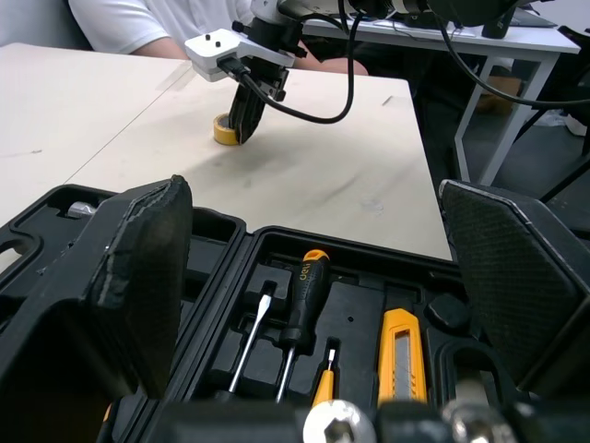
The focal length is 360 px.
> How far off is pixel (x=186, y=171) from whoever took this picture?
40.6 centimeters
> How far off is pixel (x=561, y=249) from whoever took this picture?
6.1 centimeters
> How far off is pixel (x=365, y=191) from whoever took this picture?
40.1 centimeters
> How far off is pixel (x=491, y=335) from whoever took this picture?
7.8 centimeters
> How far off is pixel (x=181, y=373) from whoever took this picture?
20.0 centimeters
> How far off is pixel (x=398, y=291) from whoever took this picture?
27.5 centimeters
